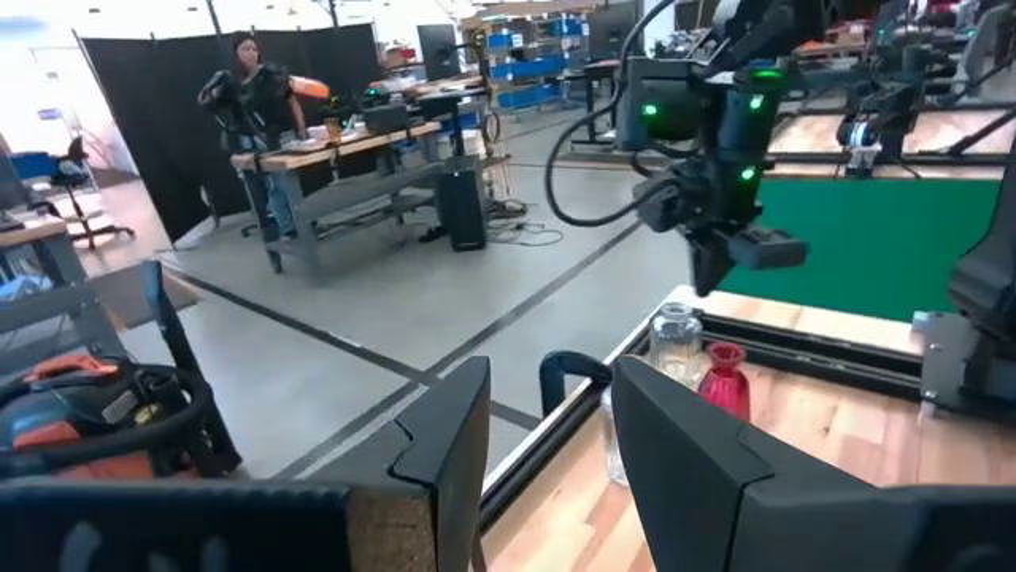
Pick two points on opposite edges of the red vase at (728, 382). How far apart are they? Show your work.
Real span ≈ 4.3 cm
Opposite edges: (702, 382), (746, 382)
Span in pixels = 746 - 702 = 44 px
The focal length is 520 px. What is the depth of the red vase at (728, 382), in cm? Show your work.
Depth = focal length * real span / span in pixels = 520 * 4.3 / 44 = 50.8 cm
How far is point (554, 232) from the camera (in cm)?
390.5
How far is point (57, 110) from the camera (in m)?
4.55
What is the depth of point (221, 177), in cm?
482.1
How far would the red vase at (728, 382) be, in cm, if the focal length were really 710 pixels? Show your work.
Depth = focal length * real span / span in pixels = 710 * 4.3 / 44 = 69.4 cm
